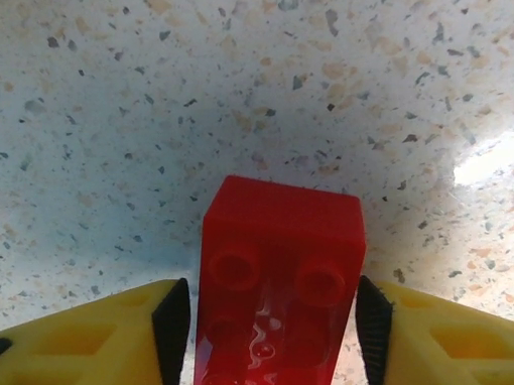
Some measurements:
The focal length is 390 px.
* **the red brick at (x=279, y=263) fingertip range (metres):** 0.021
